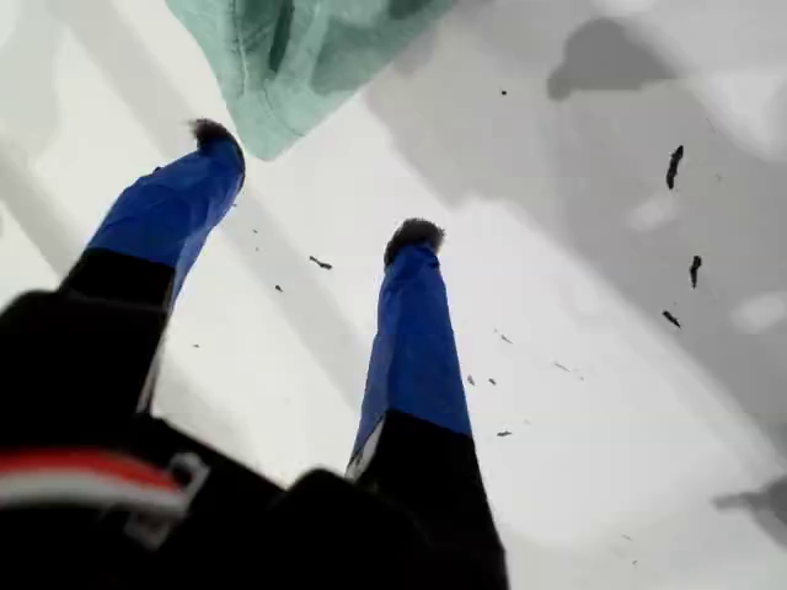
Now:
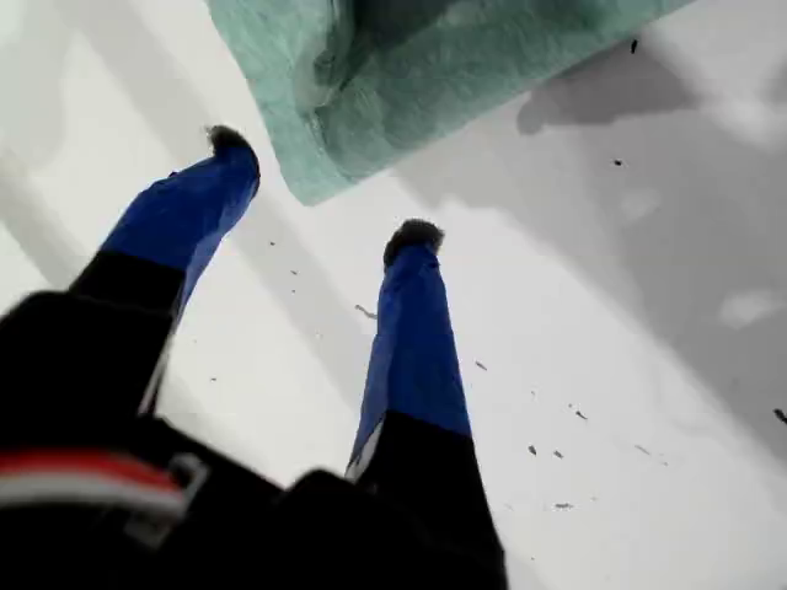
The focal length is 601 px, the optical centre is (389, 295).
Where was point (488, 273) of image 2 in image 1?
[439, 216]
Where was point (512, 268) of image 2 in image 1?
[459, 208]
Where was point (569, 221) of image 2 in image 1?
[503, 156]
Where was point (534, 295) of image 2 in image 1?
[480, 234]
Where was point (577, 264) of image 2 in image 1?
[513, 198]
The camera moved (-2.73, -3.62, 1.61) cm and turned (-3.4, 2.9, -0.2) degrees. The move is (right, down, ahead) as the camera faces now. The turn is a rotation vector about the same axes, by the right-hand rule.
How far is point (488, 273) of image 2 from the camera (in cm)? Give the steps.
Same point in image 1: (439, 216)
Lens distortion: small
Corrected for the turn = (439, 216) rotated by (3.4, -2.9, 0.2) degrees = (409, 180)
Disparity in y = 180 - 273 = -93 px
Pixels from centre = 180 - 295 = -115 px
Depth = (focal length * move down - pixels from centre * move ahead) / disparity = (601 * (-3.62) - (-115) * 1.61) / (-93) = (-2175.62 - (-185.15)) / (-93) = -1990.47 / (-93) = 21.4 cm
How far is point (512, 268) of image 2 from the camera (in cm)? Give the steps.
Same point in image 1: (459, 208)
Lens distortion: small
Corrected for the turn = (459, 208) rotated by (3.4, -2.9, 0.2) degrees = (429, 172)
Disparity in y = 172 - 268 = -96 px
Pixels from centre = 172 - 295 = -123 px
Depth = (focal length * move down - pixels from centre * move ahead) / disparity = (601 * (-3.62) - (-123) * 1.61) / (-96) = (-2175.62 - (-198.03)) / (-96) = -1977.59 / (-96) = 20.6 cm
